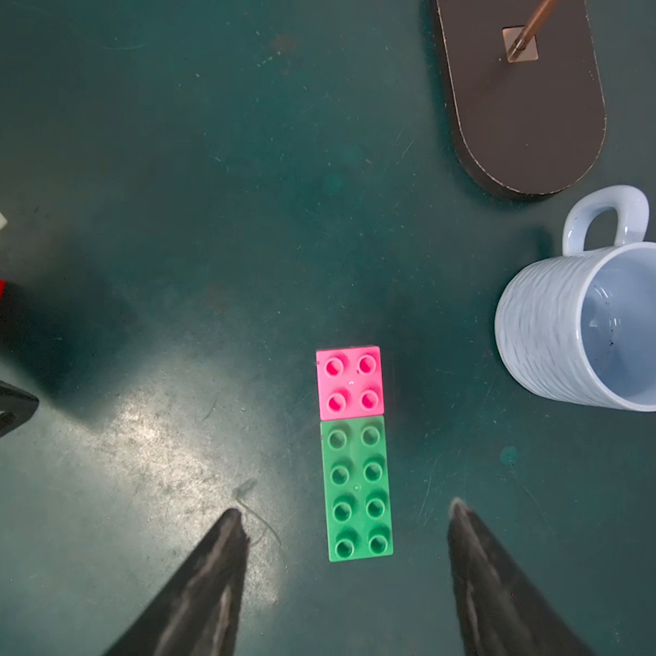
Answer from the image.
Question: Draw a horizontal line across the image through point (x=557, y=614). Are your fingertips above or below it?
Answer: In the image, the fingertips are above point (x=557, y=614).

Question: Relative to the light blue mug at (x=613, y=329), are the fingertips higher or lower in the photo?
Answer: In the photo, the fingertips appear lower than the light blue mug at (x=613, y=329).

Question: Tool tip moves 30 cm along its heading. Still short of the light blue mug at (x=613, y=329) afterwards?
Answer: No.

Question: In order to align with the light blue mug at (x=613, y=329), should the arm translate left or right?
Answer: The lateral correction needed for the light blue mug at (x=613, y=329) is to the right.

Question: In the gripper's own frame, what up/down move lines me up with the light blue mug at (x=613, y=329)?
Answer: The gripper's vertical error to the light blue mug at (x=613, y=329), expressed in its own frame, is 4.7 cm down.

